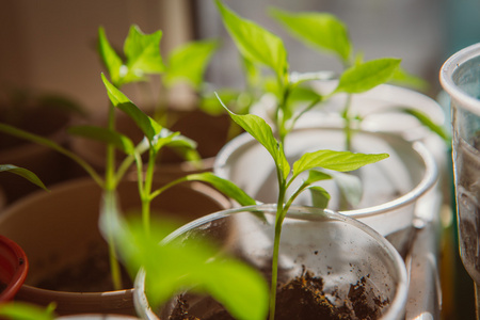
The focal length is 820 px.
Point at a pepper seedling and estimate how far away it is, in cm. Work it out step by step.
Location: (351, 63)
Edge pixels: (272, 8), (447, 140)
Size in pixels = √((447 − 272)² + (140 − 8)²) = 219 px
Physical size ≈ 8.7 cm
Depth = focal length × physical size / size in pixels = 820 × 8.7 / 219 = 32.6 cm
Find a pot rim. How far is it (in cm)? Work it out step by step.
Location: (356, 212)
Edge pixels: (222, 148), (433, 182)
Size in pixels = √((433 − 222)² + (182 − 148)²) = 214 px
Physical size ≈ 8.0 cm
Depth = focal length × physical size / size in pixels = 820 × 8.0 / 214 = 30.7 cm
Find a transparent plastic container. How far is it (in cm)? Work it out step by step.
Location: (377, 178)
Edge pixels: (219, 155), (428, 189)
Size in pixels = √((428 − 219)² + (189 − 155)²) = 212 px
Physical size ≈ 8.6 cm
Depth = focal length × physical size / size in pixels = 820 × 8.6 / 212 = 33.3 cm
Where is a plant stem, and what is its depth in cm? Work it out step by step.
Location: (111, 189)
Edge pixels: (109, 106), (115, 289)
Size in pixels = √((115 − 109)² + (289 − 106)²) = 183 px
Physical size ≈ 7.1 cm
Depth = focal length × physical size / size in pixels = 820 × 7.1 / 183 = 31.8 cm
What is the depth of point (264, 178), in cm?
33.5
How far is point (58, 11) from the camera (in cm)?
47.5
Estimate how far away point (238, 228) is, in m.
0.283
